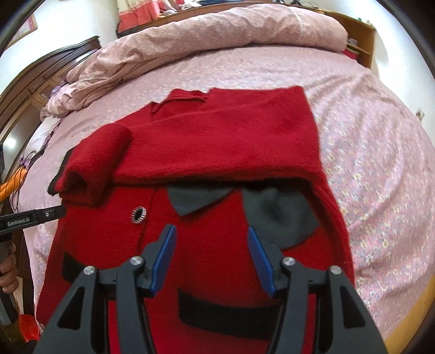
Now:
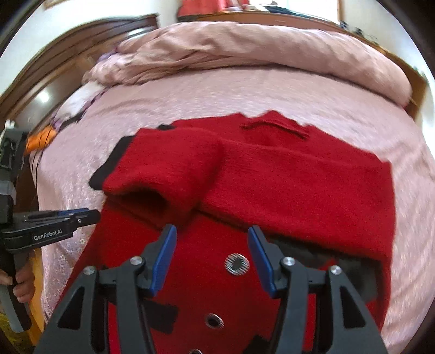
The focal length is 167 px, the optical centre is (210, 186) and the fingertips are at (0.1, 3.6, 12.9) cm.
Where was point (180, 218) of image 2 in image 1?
[98, 192]
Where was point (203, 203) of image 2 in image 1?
[114, 176]
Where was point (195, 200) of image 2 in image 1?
[107, 175]
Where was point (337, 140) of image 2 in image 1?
[239, 90]
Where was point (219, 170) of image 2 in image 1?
[126, 149]
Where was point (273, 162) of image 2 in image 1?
[170, 127]
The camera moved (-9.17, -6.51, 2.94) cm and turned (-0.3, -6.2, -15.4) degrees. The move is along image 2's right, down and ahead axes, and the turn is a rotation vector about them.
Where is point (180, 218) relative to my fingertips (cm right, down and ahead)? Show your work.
In image 1: (98, 192)
Lens distortion: too large to triangulate
Depth ≈ 18.3 cm
Right of the camera = (x − centre x) × depth ÷ focal length = (180 − 210) × 18.3 ÷ 167 = -3.3 cm
Down from the camera = (y − centre y) × depth ÷ focal length = (218 − 186) × 18.3 ÷ 167 = 3.5 cm
From the fingertips = (right, down, depth) − fingertips = (-3.3, 3.5, 18.3) − (0.1, 3.6, 12.9) = (-3.4, -0.1, 5.4) cm
Would the fingertips close on that exact spot? no
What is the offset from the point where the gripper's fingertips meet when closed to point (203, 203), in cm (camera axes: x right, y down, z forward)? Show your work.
In image 1: (114, 176)
Lens distortion: too large to triangulate
Depth ≈ 18.4 cm
Right of the camera = (x − centre x) × depth ÷ focal length = (203 − 210) × 18.4 ÷ 167 = -0.8 cm
Down from the camera = (y − centre y) × depth ÷ focal length = (203 − 186) × 18.4 ÷ 167 = 1.9 cm
From the fingertips = (right, down, depth) − fingertips = (-0.8, 1.9, 18.4) − (0.1, 3.6, 12.9) = (-0.9, -1.7, 5.5) cm
Would the fingertips close on that exact spot? no
